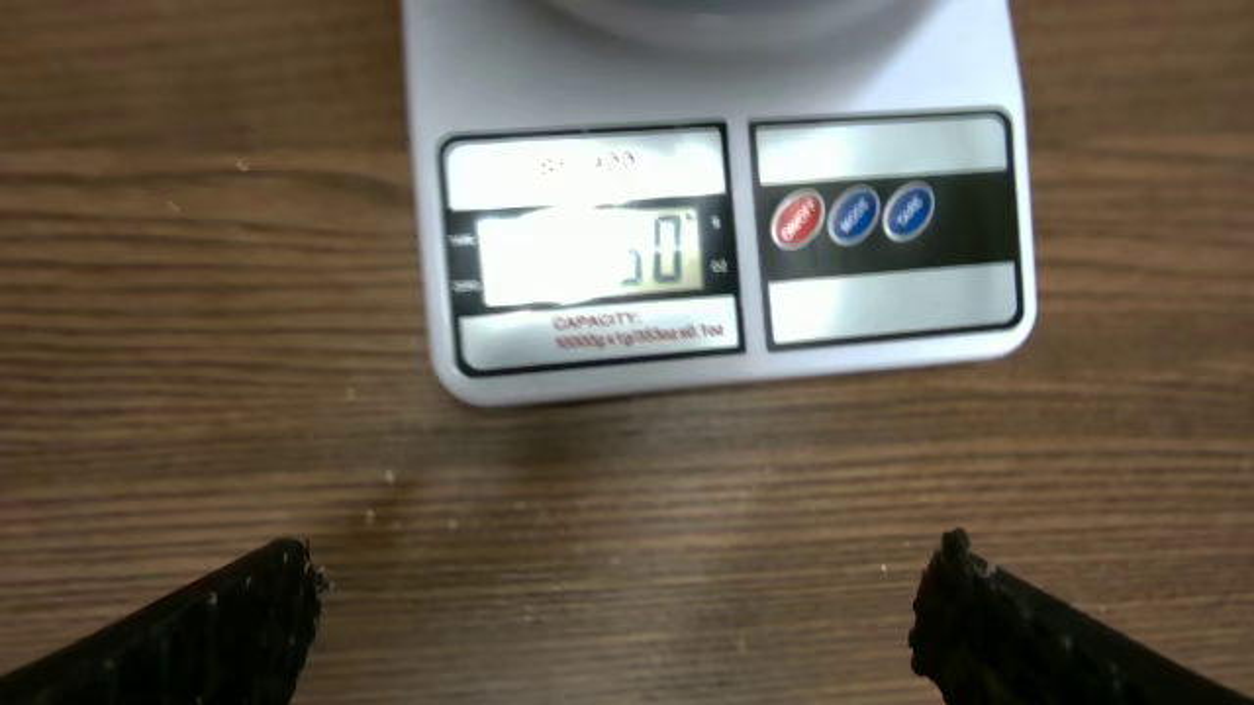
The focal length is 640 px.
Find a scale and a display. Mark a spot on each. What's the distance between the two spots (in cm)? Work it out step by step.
Scale: pixel (720, 173), depth ≈ 15.2 cm
Display: pixel (563, 255), depth ≈ 14.8 cm
Gap across the image ≈ 4.2 cm
Depth gap = 15.2 − 14.8 = 0.4 cm
Total distance = √(gap across the image² + depth gap²) = √(4.2² + 0.4²) = 4.2 cm
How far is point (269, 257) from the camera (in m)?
0.160
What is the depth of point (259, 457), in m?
0.154
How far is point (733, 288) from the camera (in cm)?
15.3
